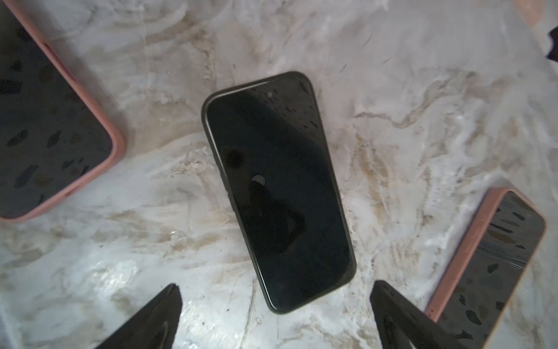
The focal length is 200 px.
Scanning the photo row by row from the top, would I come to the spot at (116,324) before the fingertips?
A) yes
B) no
B) no
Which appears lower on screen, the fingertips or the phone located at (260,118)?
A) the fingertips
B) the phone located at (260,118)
A) the fingertips
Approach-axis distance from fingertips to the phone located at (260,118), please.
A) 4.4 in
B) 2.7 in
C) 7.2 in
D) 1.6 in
B) 2.7 in
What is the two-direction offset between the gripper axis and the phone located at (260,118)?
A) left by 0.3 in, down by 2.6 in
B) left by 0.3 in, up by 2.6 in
B) left by 0.3 in, up by 2.6 in
